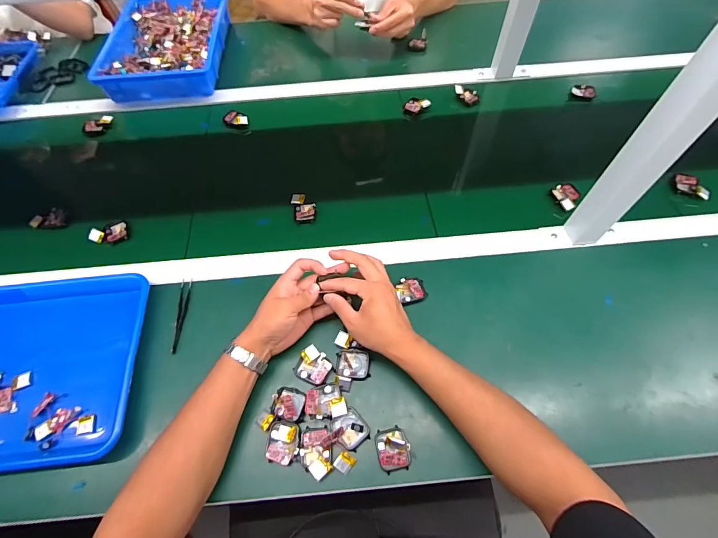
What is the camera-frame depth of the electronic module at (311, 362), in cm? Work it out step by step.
Edges: (321, 352), (304, 381)
Physical size parallel to the image plane ≈ 4.6 cm
Size in the image = √((321 - 304)² + (381 - 352)²) = 34 px
Focal length ≈ 360 px
Depth = focal length · physical size / size in the image = 360 · 4.6 / 34 = 48.7 cm
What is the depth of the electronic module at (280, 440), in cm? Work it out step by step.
Edges: (282, 420), (282, 465)
Physical size parallel to the image plane ≈ 5.5 cm
Size in the image = 465 - 420 = 45 px
Depth = focal length · physical size / size in the image = 360 · 5.5 / 45 = 44.0 cm
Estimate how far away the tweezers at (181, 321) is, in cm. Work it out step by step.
Edges: (186, 282), (175, 353)
Physical size parallel to the image plane ≈ 10.7 cm
Size in the image = √((186 - 175)² + (353 - 282)²) = 72 px
Depth = focal length · physical size / size in the image = 360 · 10.7 / 72 = 53.5 cm
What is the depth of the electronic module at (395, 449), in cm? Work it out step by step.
Edges: (387, 428), (399, 470)
Physical size parallel to the image plane ≈ 5.2 cm
Size in the image = √((399 - 387)² + (470 - 428)²) = 44 px
Depth = focal length · physical size / size in the image = 360 · 5.2 / 44 = 42.5 cm
